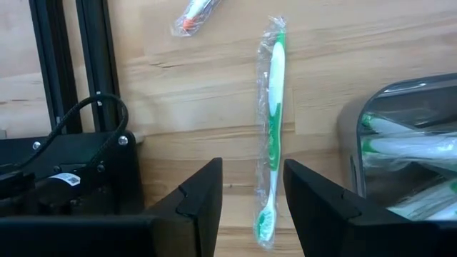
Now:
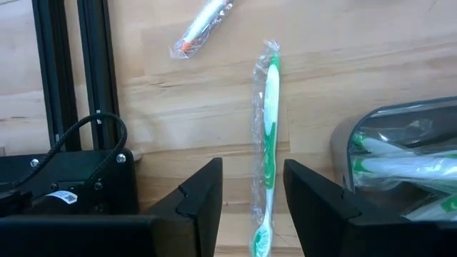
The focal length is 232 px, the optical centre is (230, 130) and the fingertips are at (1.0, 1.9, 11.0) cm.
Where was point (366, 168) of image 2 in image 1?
[375, 149]
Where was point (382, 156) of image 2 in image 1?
[390, 136]
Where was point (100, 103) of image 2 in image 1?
[100, 84]
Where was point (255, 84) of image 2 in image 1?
[259, 63]
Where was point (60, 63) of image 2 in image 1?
[57, 44]
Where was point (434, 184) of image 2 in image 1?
[445, 164]
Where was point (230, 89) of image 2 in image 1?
[233, 69]
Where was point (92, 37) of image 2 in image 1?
[89, 15]
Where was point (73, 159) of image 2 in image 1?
[75, 142]
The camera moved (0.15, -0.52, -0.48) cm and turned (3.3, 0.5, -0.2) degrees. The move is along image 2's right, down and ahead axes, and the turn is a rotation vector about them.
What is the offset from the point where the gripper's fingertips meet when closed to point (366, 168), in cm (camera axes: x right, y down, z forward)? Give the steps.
Match in image 1: (375, 149)
Lens distortion: small
Without the rotation = (375, 149) rotated by (-3.3, -0.5, 0.2) degrees = (373, 163)
Shift in x = 373 - 366 = 7 px, too small to triangulate
Estimated depth ~ 17.9 cm
Right of the camera = (x - centre x) * depth / focal length = (366 - 230) * 17.9 / 232 = 10.5 cm
Down from the camera = (y - centre y) * depth / focal length = (168 - 130) * 17.9 / 232 = 2.9 cm
From the fingertips = (right, down, depth) - fingertips = (10.5, 2.9, 17.9) - (1.0, 1.9, 11.0) = (9.5, 1.0, 6.9) cm
Between the fingers? no
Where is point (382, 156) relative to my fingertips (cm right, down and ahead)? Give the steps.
Match in image 1: (390, 136)
Lens distortion: small
Without the rotation = (390, 136) rotated by (-3.3, -0.5, 0.2) degrees = (387, 150)
Shift in y = 150 - 156 = -6 px, too small to triangulate
Estimated depth ~ 17.9 cm
Right of the camera ~ 11.9 cm
Down from the camera ~ 2.0 cm
From the fingertips = (right, down, depth) - fingertips = (11.9, 2.0, 17.9) - (1.0, 1.9, 11.0) = (10.9, 0.1, 6.9) cm
Between the fingers? no
